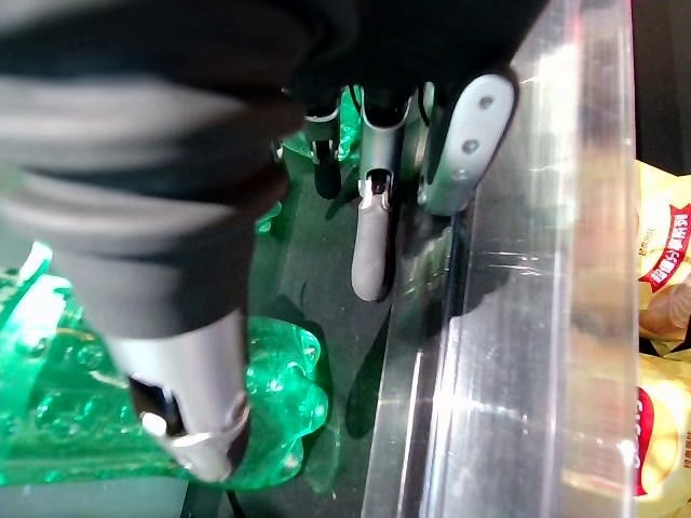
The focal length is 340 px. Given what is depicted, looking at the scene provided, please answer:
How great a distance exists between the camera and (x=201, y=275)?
5.9cm

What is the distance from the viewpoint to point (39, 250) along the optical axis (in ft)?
0.435

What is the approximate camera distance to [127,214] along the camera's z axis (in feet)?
0.162

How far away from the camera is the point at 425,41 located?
0.230 feet

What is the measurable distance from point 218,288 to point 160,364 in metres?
0.020

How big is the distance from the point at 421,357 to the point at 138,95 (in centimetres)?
11.2

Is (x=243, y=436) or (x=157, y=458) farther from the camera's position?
(x=157, y=458)

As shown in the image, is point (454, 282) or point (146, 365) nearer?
point (146, 365)

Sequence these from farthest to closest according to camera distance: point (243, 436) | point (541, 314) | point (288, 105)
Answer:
point (541, 314)
point (243, 436)
point (288, 105)

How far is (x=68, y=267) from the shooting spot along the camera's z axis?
0.176 feet

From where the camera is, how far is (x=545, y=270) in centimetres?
12.0

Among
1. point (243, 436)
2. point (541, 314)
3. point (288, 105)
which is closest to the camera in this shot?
point (288, 105)

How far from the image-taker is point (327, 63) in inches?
2.74

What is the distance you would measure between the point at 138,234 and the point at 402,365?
10.5 centimetres

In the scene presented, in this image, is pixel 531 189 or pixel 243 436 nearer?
pixel 243 436

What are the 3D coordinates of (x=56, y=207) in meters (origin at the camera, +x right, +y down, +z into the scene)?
(-0.038, -0.010, 0.048)

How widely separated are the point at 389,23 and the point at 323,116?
7.8cm

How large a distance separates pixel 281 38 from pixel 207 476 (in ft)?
0.317

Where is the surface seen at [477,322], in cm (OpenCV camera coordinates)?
(5.1, 1.6, 11.8)

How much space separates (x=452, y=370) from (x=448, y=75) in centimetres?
8.8

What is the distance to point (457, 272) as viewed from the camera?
0.404 feet

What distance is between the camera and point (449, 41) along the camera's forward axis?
2.78 inches

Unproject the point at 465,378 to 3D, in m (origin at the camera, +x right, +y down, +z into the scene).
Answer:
(0.046, 0.034, 0.114)
